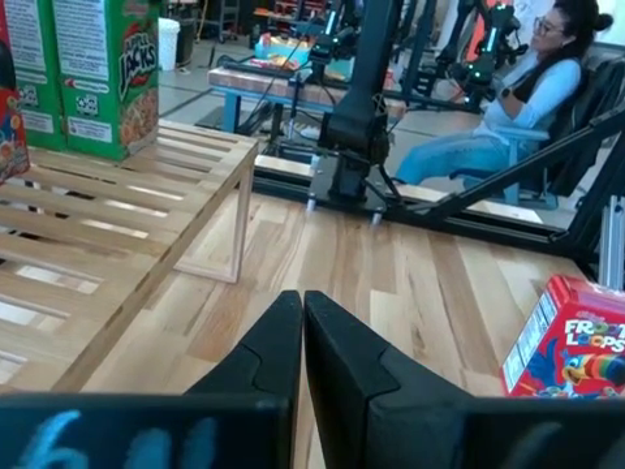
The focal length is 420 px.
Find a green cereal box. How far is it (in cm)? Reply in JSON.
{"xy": [107, 28], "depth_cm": 27.4}
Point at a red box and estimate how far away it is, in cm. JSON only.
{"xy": [594, 331], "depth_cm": 33.4}
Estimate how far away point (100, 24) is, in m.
0.274
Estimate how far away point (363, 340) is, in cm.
7.6
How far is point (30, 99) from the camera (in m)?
0.303
